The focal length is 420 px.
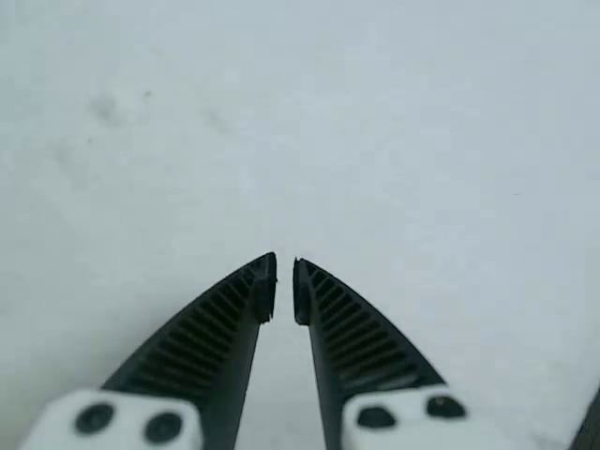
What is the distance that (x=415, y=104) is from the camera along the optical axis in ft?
0.800

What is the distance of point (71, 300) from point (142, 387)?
0.145 m

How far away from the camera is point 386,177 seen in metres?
0.235

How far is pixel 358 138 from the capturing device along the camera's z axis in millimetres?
237

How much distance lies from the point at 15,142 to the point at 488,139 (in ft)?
0.842

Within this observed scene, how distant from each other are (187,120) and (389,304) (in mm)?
147

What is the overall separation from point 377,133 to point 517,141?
0.271 feet

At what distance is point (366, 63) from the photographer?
246 millimetres

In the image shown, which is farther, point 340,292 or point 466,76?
point 466,76

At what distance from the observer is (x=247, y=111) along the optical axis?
0.234 m

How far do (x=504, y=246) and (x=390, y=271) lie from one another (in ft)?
0.220

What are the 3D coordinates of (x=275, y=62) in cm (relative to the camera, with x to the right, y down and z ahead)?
(-1.9, -9.2, 24.0)

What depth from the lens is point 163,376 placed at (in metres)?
0.087

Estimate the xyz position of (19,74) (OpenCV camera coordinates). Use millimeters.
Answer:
(-154, -80, 224)

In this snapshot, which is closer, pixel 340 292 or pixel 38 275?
pixel 340 292

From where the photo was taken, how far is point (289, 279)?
0.221 metres

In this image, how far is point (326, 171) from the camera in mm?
232

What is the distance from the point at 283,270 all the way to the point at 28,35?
19.0 cm

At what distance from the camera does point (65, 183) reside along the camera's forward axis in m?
0.218

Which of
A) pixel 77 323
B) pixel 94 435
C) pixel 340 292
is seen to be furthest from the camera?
pixel 77 323

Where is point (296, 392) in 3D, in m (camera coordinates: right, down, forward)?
(-0.007, 0.085, 0.216)

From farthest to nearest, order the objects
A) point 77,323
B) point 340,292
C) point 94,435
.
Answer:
1. point 77,323
2. point 340,292
3. point 94,435
